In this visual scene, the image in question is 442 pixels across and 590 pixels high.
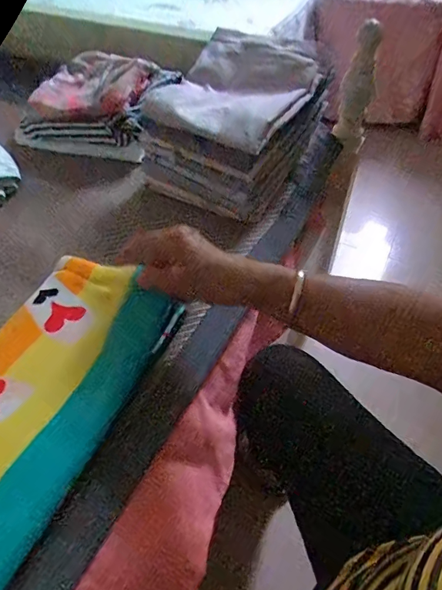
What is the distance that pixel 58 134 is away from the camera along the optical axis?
0.707 metres

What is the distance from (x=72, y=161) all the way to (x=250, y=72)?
1.045 ft

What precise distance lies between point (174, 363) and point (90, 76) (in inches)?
22.43

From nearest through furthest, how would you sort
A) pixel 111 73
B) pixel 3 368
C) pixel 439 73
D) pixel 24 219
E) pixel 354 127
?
pixel 3 368 → pixel 24 219 → pixel 111 73 → pixel 354 127 → pixel 439 73

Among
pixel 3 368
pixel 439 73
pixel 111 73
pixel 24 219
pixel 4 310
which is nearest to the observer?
pixel 3 368

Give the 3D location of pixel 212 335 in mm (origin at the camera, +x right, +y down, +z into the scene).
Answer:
(-10, 48, 504)

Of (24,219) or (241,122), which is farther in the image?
(24,219)

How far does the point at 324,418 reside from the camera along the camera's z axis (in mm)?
561

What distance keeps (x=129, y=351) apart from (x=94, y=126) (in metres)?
0.417

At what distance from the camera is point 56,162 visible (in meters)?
0.703

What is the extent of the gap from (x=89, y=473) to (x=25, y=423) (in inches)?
3.08

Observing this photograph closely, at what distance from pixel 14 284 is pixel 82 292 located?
11.9 centimetres

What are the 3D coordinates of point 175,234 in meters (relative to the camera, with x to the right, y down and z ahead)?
(-0.045, -0.060, 0.416)

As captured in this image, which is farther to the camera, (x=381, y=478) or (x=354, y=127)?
(x=354, y=127)

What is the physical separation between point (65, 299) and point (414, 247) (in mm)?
1398

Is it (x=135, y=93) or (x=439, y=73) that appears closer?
(x=135, y=93)

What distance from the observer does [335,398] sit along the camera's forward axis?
0.554 meters

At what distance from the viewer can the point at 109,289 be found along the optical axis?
485mm

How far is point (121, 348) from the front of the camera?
44.2 centimetres

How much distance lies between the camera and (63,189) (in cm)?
65.9

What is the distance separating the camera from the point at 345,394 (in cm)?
54.8

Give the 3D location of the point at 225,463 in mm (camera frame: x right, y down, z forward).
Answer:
(6, 195, 491)

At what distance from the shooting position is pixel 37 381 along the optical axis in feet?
1.426
